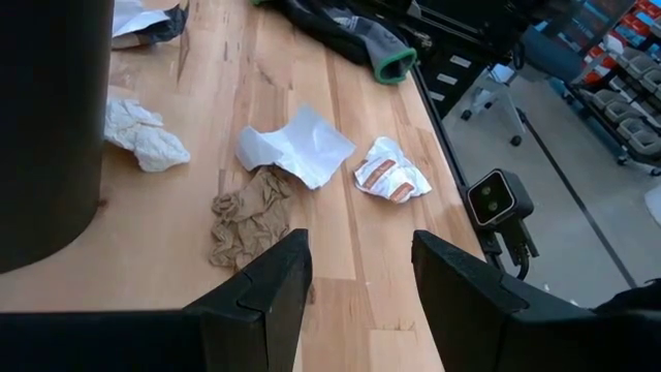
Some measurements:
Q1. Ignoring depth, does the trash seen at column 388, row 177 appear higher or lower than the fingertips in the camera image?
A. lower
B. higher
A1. B

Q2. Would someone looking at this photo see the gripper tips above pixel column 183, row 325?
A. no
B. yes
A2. B

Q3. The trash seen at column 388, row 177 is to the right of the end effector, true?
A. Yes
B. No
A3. A

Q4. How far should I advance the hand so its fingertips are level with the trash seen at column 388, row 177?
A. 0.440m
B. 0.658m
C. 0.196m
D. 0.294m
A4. C

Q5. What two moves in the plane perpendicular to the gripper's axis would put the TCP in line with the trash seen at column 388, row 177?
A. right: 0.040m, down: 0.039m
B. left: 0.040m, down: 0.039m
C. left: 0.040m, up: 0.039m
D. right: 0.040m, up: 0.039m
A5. A

